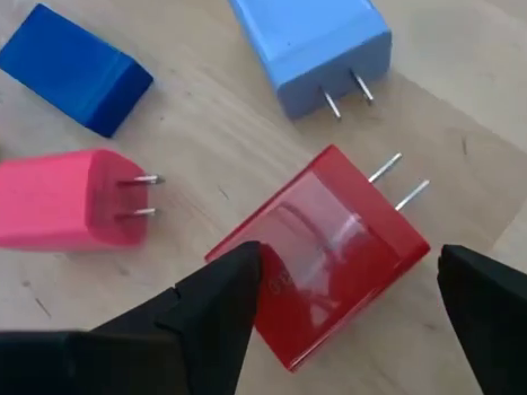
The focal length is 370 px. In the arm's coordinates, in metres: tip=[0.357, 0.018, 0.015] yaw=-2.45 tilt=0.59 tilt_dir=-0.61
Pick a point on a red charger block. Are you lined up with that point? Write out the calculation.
Red charger block: pixel (339, 238)
Spot straight below the gripper: (347, 254)
Gap right in the image ≈ -0.002 m
Gap up in the image ≈ 0.004 m
Image right, in the arm's axes = (cos(yaw), sin(yaw)) = (cos(-2.45), sin(-2.45)) = (-0.770, -0.638)
Image up, in the arm's axes = (-sin(yaw), cos(yaw)) = (0.638, -0.770)
Move = gap right * image right + gap up * image up = -0.002 * (-0.770, -0.638) + 0.004 * (0.638, -0.770) = (0.004, -0.002) m
Goal = tip + move = (0.357, 0.018) + (0.004, -0.002) = (0.361, 0.016) m
Distance to move = sqrt(0.004^2 + (-0.002)^2) = 0.004 m
Lined up (within 0.02 m)? 0.004 < 0.02, so yes
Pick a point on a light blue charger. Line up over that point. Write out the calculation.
Light blue charger: pixel (316, 28)
Spot straight below the gripper: (347, 254)
Gap right in the image ≈ -0.008 m
Gap up in the image ≈ 0.072 m
Image right, in the arm's axes = (cos(yaw), sin(yaw)) = (cos(-2.45), sin(-2.45)) = (-0.770, -0.638)
Image up, in the arm's axes = (-sin(yaw), cos(yaw)) = (0.638, -0.770)
Move = gap right * image right + gap up * image up = -0.008 * (-0.770, -0.638) + 0.072 * (0.638, -0.770) = (0.052, -0.050) m
Goal = tip + move = (0.357, 0.018) + (0.052, -0.050) = (0.409, -0.032) m
Distance to move = sqrt(0.052^2 + (-0.050)^2) = 0.072 m
Already lined up (within 0.02 m)? 0.072 >= 0.02, so no
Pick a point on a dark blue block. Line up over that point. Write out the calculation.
Dark blue block: pixel (63, 62)
Spot straight below the gripper: (347, 254)
Gap right in the image ≈ -0.109 m
Gap up in the image ≈ 0.074 m
Image right, in the arm's axes = (cos(yaw), sin(yaw)) = (cos(-2.45), sin(-2.45)) = (-0.770, -0.638)
Image up, in the arm's axes = (-sin(yaw), cos(yaw)) = (0.638, -0.770)
Move = gap right * image right + gap up * image up = -0.109 * (-0.770, -0.638) + 0.074 * (0.638, -0.770) = (0.131, 0.013) m
Goal = tip + move = (0.357, 0.018) + (0.131, 0.013) = (0.488, 0.031) m
Distance to move = sqrt(0.131^2 + 0.013^2) = 0.132 m
Already lined up (within 0.02 m)? 0.132 >= 0.02, so no
